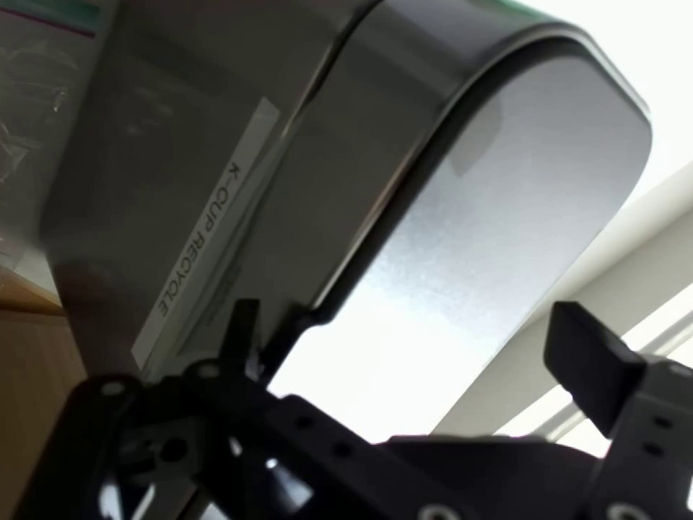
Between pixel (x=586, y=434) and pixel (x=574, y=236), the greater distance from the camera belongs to pixel (x=586, y=434).
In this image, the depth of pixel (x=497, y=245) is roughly 18 centimeters.
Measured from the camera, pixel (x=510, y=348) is 94 centimeters away.
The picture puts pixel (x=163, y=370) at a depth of 20 centimeters.
